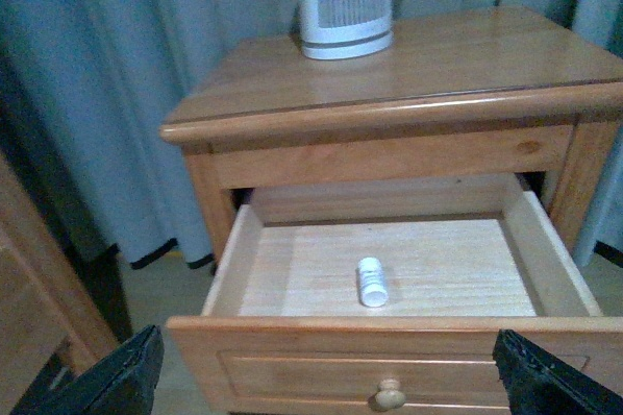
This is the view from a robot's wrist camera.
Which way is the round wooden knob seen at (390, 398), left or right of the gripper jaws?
Right
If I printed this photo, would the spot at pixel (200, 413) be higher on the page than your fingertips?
No
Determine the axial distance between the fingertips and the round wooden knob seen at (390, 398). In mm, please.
~166 mm
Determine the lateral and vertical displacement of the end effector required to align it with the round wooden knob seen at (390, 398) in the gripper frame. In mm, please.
Right 77 mm; down 210 mm
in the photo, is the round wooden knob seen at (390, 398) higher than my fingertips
No
